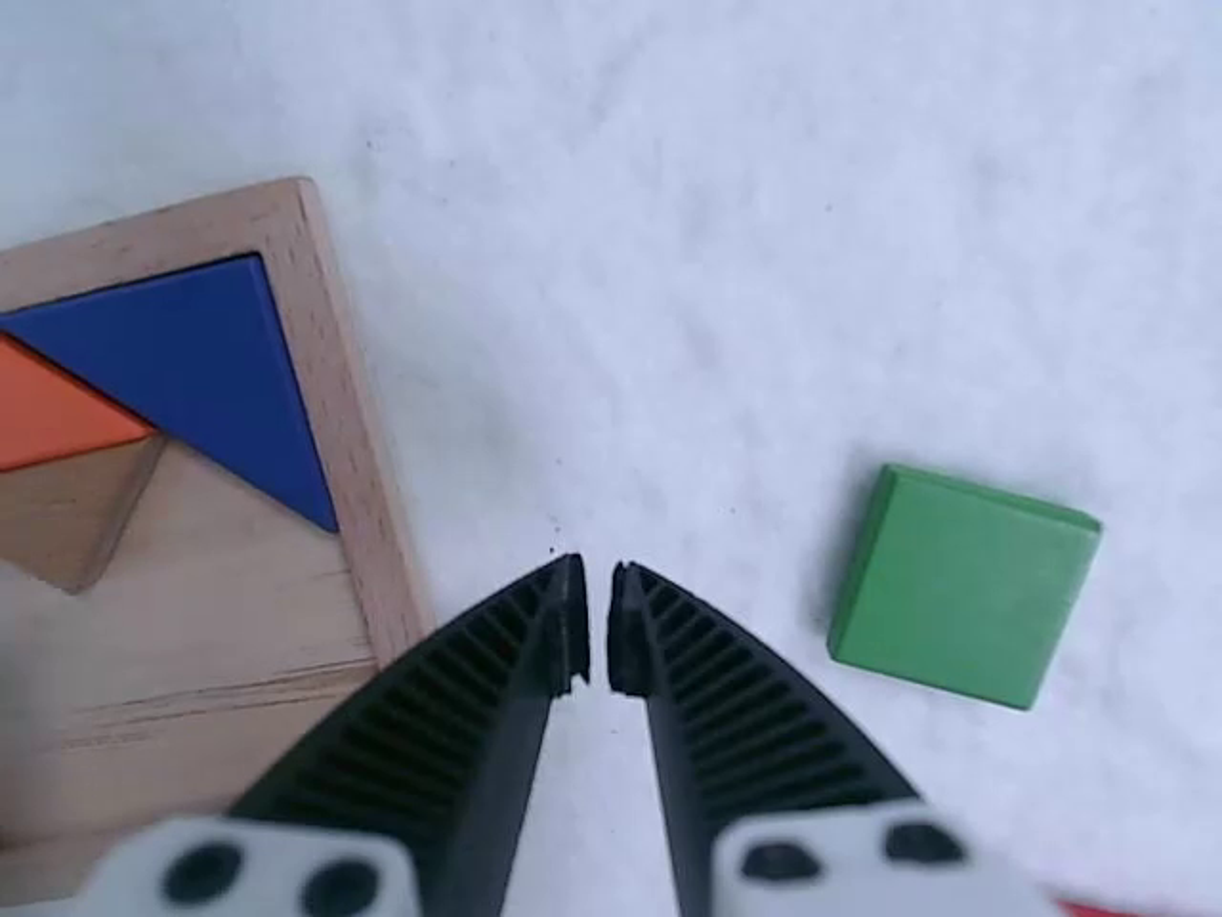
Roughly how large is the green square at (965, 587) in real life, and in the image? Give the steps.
Actual size ≈ 3.7 cm
Endpoints: (847, 556), (1069, 615)
Apparent size = √((1069 − 847)² + (615 − 556)²) = 230 px
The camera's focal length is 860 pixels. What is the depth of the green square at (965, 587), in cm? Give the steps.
Depth = focal length × actual size / apparent size = 860 × 3.7 / 230 = 13.8 cm
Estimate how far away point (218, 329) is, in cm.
14.0
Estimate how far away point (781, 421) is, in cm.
14.8
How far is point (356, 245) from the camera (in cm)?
14.5
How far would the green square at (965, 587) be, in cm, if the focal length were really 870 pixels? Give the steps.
Depth = focal length × actual size / apparent size = 870 × 3.7 / 230 = 14.0 cm
